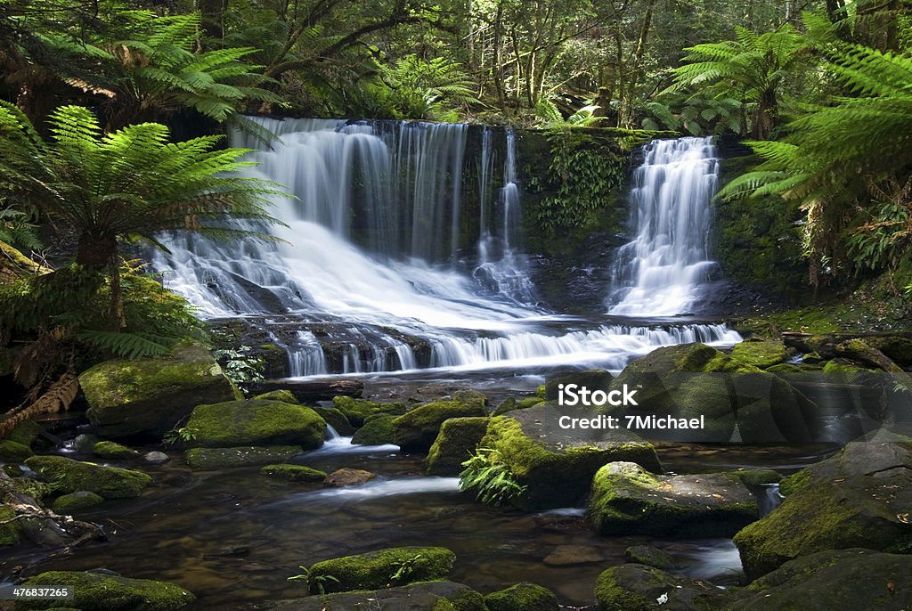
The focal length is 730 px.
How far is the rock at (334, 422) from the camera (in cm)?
610.2
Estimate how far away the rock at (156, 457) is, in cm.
521.1
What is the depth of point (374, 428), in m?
5.84
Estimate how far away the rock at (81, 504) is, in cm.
418.4
